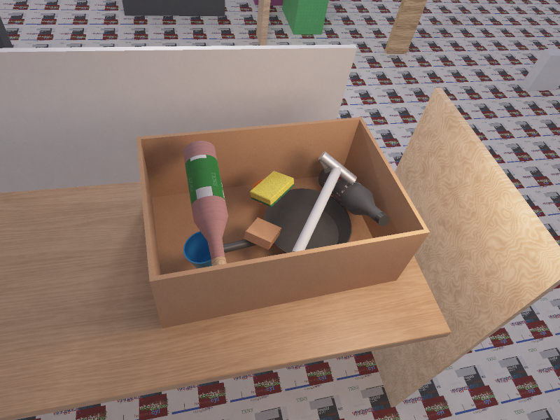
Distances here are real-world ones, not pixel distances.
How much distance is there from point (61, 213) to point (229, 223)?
44.5 centimetres

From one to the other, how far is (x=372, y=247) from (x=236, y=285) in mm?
302

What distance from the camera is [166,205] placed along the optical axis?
3.750 ft

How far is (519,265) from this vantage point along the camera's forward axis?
36.77 inches

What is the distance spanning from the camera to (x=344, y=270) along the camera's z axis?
37.31 inches

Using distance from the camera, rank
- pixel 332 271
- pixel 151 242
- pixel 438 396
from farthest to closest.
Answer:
pixel 438 396
pixel 332 271
pixel 151 242

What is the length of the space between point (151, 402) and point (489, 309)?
1242 mm

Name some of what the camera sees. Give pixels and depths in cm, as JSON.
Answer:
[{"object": "hammer", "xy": [323, 198], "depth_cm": 100.5}, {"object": "bottle", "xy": [206, 196], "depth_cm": 88.7}, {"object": "pan", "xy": [295, 218], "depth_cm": 116.2}, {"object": "sponge", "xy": [272, 188], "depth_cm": 103.7}]

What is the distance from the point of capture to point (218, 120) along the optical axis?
1.489m

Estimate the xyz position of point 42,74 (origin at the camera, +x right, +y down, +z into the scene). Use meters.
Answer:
(-0.703, -0.401, 1.213)

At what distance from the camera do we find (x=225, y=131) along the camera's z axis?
3.411 ft

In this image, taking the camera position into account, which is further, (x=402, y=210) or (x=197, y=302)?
(x=402, y=210)

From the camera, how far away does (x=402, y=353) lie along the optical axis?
4.965 feet

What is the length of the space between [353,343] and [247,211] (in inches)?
17.94

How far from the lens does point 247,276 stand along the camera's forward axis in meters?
0.843

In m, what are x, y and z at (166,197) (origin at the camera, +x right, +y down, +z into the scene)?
(-0.322, -0.037, 1.161)

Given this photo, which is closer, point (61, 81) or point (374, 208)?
point (374, 208)

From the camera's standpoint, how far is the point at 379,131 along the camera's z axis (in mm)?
2734
